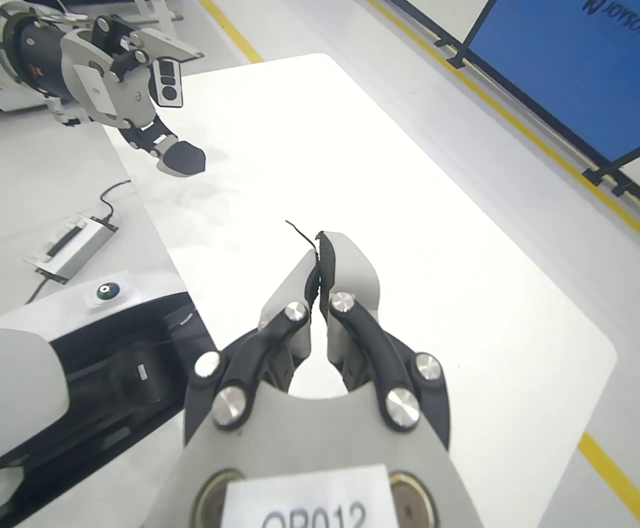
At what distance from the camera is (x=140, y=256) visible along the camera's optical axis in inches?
41.64

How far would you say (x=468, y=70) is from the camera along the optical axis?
6.106ft

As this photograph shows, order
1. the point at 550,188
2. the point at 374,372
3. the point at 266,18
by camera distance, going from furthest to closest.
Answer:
the point at 266,18, the point at 550,188, the point at 374,372

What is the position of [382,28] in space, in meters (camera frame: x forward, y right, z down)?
(1.963, 0.504, -1.966)

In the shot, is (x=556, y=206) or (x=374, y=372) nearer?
(x=374, y=372)

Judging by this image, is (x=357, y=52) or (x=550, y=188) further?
(x=357, y=52)

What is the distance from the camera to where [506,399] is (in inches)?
13.98

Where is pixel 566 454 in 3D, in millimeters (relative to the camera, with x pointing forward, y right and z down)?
(336, 366, 307)

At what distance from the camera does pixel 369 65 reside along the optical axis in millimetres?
1770

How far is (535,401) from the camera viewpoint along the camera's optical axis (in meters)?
0.360

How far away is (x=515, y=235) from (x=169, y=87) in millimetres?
1714

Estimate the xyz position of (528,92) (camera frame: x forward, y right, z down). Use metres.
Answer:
(1.667, 1.507, -1.190)

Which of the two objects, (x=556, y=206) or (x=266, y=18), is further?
(x=266, y=18)

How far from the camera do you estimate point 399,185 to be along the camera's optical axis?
488 mm

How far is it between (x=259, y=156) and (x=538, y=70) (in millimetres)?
2258

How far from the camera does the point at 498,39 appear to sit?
5.458 feet

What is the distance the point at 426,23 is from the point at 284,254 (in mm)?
2729

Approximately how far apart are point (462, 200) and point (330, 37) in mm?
2138

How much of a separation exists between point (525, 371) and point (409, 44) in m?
2.533

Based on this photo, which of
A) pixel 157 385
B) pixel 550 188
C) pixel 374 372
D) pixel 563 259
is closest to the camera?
pixel 374 372

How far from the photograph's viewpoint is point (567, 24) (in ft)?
4.528

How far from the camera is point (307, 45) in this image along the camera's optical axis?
5.768 feet

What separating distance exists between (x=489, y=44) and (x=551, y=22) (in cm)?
36.5
